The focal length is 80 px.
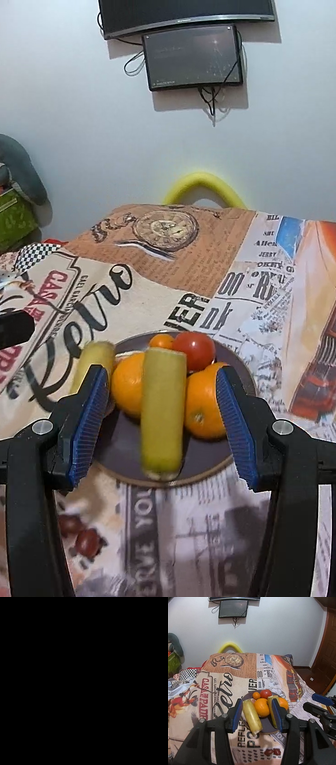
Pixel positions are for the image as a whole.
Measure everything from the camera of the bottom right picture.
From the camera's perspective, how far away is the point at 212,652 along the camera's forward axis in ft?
3.706

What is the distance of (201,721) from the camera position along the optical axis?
0.065 m

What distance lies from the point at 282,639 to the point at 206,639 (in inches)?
50.57

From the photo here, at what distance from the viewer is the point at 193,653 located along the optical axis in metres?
1.022

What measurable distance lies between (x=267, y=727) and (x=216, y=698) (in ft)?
0.730

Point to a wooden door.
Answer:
[335, 648]

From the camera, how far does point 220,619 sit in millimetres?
821

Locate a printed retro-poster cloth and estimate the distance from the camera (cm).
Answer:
(226,679), 36.8 cm

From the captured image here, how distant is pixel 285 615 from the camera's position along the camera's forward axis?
2.991 feet

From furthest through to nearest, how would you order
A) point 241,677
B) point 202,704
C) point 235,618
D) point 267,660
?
point 235,618, point 267,660, point 241,677, point 202,704

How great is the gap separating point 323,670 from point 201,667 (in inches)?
92.42

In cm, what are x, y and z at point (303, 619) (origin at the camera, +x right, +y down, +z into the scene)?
(98.1, -121.4, 95.4)

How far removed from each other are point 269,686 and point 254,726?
235 millimetres

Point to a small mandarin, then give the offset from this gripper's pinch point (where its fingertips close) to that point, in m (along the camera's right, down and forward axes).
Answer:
[256,695], offset (0.007, 0.023, 0.175)

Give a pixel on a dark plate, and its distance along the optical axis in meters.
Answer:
(268, 728), 0.229 meters

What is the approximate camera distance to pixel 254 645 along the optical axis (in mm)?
1225

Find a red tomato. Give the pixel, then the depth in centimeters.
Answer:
(266, 694), 29.6 centimeters

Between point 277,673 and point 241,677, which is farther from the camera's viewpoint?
point 277,673

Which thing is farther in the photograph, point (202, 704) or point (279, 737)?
point (202, 704)

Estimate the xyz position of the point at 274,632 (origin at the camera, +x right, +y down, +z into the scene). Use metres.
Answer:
(0.368, -0.825, 1.117)

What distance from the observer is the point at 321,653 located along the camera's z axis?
1322 mm

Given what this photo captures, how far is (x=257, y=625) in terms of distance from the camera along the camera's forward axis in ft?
3.309
